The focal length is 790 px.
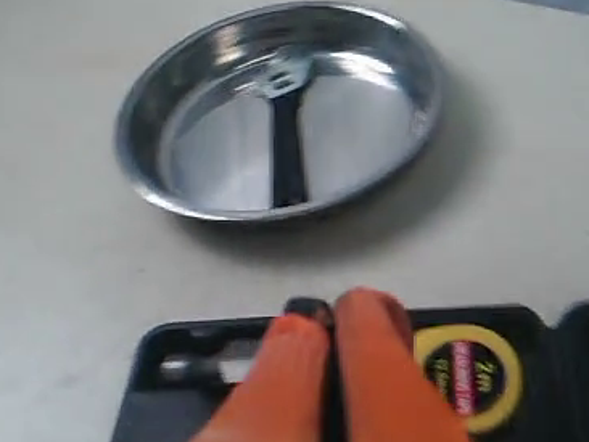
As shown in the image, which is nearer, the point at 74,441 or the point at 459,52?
the point at 74,441

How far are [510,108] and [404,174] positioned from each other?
98 millimetres

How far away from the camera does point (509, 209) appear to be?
19.60 inches

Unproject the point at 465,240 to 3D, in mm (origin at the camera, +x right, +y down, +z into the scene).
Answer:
(106, 12, 488)

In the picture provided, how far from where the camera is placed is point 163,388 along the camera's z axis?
445 millimetres

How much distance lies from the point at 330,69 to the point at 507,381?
31.7 cm

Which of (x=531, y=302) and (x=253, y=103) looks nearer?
(x=531, y=302)

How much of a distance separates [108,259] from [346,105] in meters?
0.205

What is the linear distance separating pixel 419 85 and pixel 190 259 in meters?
0.199

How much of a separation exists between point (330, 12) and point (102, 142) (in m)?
0.208

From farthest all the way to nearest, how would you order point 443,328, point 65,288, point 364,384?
point 65,288, point 443,328, point 364,384

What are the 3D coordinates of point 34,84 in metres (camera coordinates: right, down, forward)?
(-0.232, -0.123, 0.717)

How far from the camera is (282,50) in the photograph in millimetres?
631

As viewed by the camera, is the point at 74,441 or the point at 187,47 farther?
the point at 187,47

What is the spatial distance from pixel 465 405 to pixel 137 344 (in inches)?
8.02

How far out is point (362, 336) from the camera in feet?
0.333

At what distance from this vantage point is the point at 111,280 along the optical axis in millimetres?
528

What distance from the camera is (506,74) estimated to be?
590 mm

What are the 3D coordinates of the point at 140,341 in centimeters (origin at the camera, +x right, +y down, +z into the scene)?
(-8.5, 6.6, 45.6)

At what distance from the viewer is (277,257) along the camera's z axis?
0.510m

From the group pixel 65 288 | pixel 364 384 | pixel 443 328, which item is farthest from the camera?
pixel 65 288

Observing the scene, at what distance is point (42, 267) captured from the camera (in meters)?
0.551

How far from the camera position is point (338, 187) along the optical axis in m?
0.535
